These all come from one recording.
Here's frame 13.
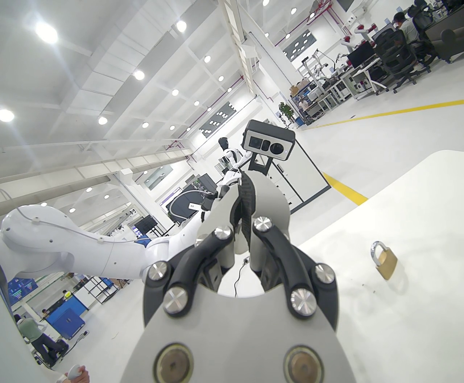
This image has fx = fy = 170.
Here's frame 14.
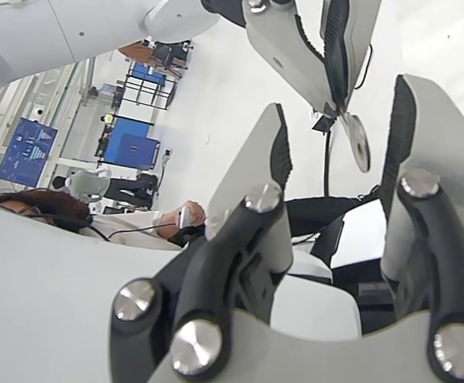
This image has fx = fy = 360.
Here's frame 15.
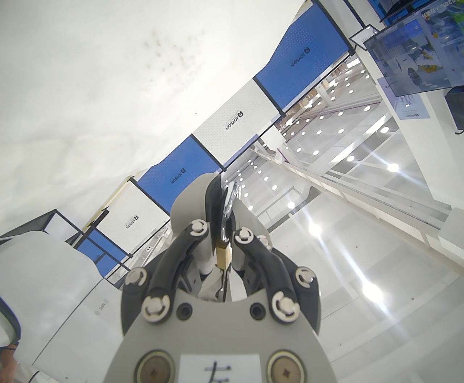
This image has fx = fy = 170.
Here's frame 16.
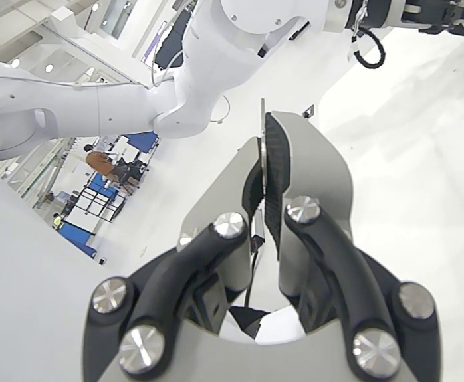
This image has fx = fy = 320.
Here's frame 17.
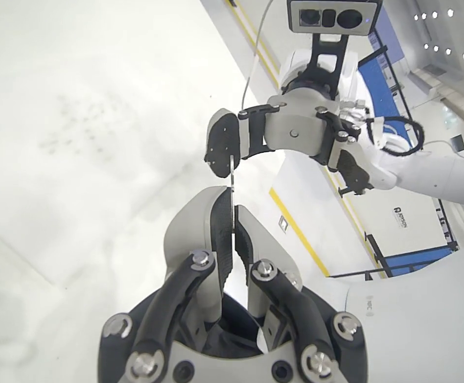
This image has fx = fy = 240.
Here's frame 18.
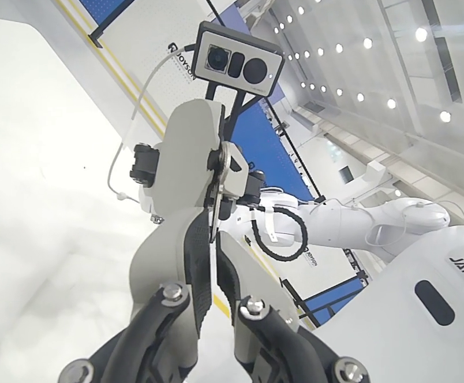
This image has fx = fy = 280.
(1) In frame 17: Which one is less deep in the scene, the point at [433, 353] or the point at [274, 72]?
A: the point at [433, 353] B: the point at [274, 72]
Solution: A
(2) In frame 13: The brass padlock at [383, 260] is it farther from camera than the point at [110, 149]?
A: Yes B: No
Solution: B
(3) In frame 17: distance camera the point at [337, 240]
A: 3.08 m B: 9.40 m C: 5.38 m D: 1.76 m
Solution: A
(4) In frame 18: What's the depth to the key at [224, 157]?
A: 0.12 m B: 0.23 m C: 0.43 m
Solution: A
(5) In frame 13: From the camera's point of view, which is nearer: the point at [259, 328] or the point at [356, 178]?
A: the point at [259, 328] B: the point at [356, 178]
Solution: A
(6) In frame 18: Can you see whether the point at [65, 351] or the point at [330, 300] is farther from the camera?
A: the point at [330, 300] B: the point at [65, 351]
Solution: A
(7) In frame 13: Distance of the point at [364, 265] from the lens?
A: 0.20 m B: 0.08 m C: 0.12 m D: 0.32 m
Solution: D
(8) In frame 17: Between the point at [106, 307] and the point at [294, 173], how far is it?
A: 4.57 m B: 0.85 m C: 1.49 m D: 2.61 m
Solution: D
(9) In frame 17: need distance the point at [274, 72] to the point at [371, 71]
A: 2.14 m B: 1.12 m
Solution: B
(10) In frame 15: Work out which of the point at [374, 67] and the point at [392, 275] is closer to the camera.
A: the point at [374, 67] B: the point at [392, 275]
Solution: A
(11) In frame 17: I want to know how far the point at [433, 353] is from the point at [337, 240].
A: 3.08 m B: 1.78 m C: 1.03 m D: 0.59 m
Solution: A
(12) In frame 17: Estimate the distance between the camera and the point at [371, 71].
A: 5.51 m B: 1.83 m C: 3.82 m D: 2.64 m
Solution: D
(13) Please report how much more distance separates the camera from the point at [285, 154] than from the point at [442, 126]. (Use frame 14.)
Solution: 0.03 m.
